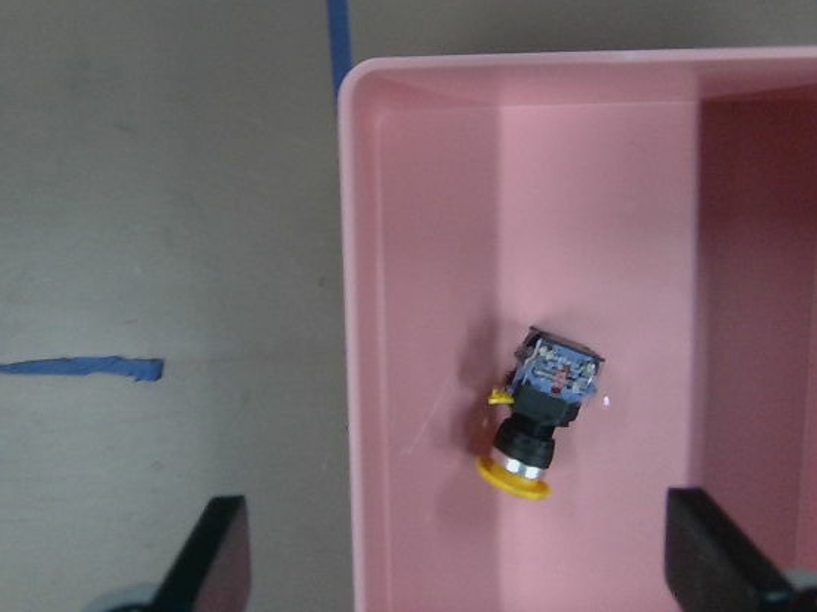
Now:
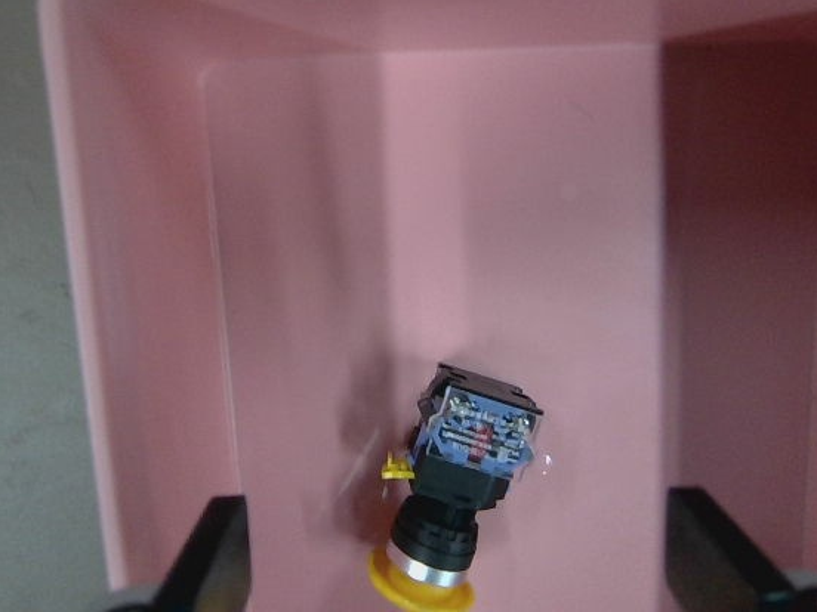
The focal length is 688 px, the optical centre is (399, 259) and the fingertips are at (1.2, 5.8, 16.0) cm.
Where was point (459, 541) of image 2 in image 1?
[543, 447]
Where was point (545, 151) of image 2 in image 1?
[612, 177]
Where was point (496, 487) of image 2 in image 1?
[570, 410]
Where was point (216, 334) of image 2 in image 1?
[378, 300]
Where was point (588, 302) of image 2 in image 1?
[640, 286]
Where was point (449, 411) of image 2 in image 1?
[539, 356]
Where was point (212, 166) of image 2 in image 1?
[381, 182]
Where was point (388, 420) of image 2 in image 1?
[492, 366]
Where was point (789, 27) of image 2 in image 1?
[795, 91]
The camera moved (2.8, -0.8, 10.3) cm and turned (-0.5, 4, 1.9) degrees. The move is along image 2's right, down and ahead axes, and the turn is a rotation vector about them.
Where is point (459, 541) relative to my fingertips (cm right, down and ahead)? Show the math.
In image 1: (543, 447)
Lens distortion: small
Without the rotation = (543, 447) rotated by (0.5, -4, -1.9) degrees = (499, 434)
Disparity in y = 434 − 541 = -107 px
Pixels from centre = 434 − 259 = 175 px
Depth = (focal length × move down − pixels from centre × move ahead) / disparity = (688 × (-0.8) − 175 × 10.3) / (-107) = (-550.4 − 1802.5) / (-107) = -2352.9 / (-107) = 22.0 cm
Right of the camera = (x − centre x) × depth / focal length = (459 − 399) × 22.0 / 688 = 1.9 cm
Down from the camera = (y − centre y) × depth / focal length = (541 − 259) × 22.0 / 688 = 9.0 cm
From the fingertips = (right, down, depth) − fingertips = (1.9, 9.0, 22.0) − (1.2, 5.8, 16.0) = (0.7, 3.2, 6.0) cm
Would the fingertips close on that exact spot? no
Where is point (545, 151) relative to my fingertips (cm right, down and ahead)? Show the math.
In image 1: (612, 177)
Lens distortion: small, but the point shifts too little to triangulate reliably
Estimated depth ≈ 24.0 cm
Right of the camera = (x − centre x) × depth / focal length = (545 − 399) × 24.0 / 688 = 5.1 cm
Down from the camera = (y − centre y) × depth / focal length = (151 − 259) × 24.0 / 688 = -3.8 cm
From the fingertips = (right, down, depth) − fingertips = (5.1, -3.8, 24.0) − (1.2, 5.8, 16.0) = (3.9, -9.6, 8.0) cm
Would the fingertips close on that exact spot? no
